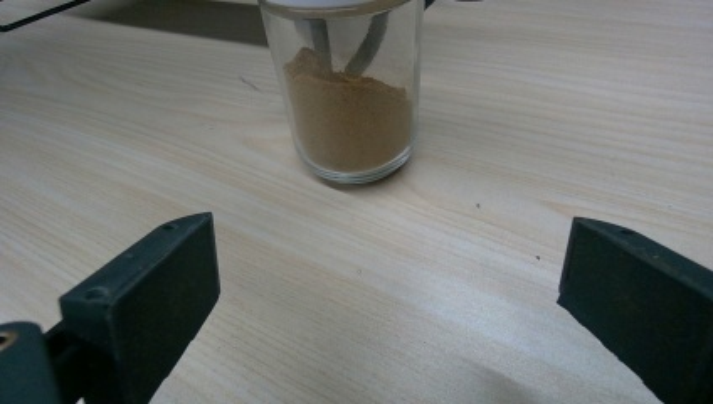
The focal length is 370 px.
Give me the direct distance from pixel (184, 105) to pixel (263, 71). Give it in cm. About 6.3cm apart.
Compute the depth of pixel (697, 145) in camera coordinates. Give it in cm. The camera is 18.1cm from pixel (697, 145).
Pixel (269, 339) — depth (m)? I'd estimate 0.129m.
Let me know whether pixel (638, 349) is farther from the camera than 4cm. Yes.
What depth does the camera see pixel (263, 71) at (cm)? Roughly 27.5cm.
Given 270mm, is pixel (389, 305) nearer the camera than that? Yes.
